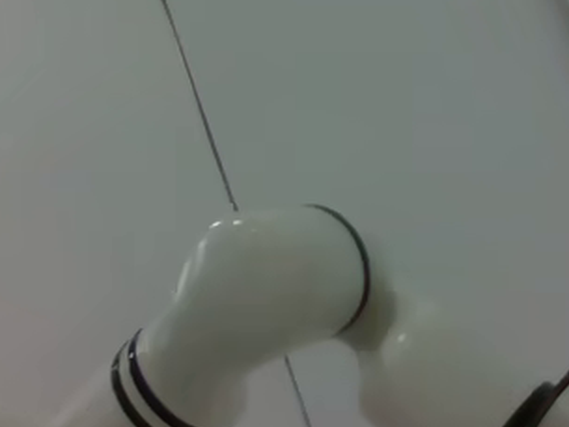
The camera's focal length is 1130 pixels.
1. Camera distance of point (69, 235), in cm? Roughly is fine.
99 centimetres
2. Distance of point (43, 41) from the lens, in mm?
1042 millimetres
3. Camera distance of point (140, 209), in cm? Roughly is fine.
100 centimetres
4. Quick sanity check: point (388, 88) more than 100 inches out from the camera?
nope
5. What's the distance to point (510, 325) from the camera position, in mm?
1018 millimetres
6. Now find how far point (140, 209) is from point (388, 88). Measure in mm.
265 millimetres
